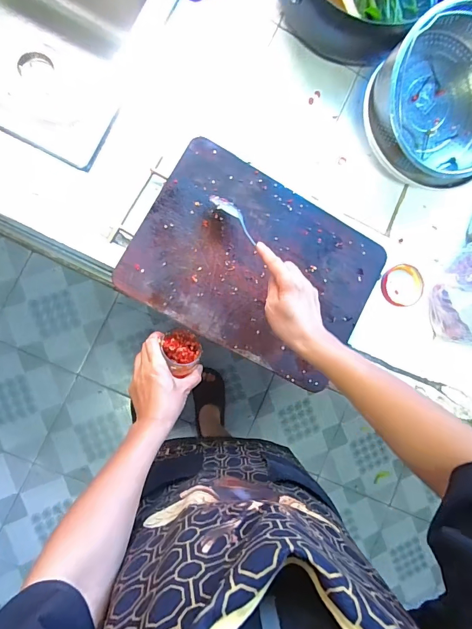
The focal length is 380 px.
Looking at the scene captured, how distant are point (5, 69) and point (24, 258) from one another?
633 mm

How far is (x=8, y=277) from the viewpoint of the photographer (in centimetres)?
122.6

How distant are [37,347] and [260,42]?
1.090 metres

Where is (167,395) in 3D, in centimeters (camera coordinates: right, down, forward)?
(-9.3, 11.0, 50.7)

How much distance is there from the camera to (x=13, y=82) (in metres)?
0.734

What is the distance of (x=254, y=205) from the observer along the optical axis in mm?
553

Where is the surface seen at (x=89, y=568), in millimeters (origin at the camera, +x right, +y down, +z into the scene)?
(-127, 219, 324)

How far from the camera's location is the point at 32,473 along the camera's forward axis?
3.984 feet

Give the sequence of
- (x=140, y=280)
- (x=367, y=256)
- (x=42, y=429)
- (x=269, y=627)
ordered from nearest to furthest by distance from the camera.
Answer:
(x=269, y=627), (x=140, y=280), (x=367, y=256), (x=42, y=429)

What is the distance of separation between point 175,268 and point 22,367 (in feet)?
3.188

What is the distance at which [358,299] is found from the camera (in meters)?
0.574

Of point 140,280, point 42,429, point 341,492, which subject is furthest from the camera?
point 341,492

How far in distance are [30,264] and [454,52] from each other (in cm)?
122.7

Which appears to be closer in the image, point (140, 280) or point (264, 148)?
point (140, 280)

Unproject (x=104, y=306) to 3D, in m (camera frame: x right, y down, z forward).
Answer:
(-0.450, -0.029, 1.288)

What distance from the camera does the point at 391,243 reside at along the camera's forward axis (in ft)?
2.040

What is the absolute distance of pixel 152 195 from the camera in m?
0.551

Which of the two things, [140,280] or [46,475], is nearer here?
[140,280]

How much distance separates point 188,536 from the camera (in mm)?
315

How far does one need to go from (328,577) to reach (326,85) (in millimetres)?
657

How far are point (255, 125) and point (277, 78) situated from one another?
81 mm

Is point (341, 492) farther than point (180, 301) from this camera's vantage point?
Yes

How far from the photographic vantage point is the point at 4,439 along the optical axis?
47.00 inches
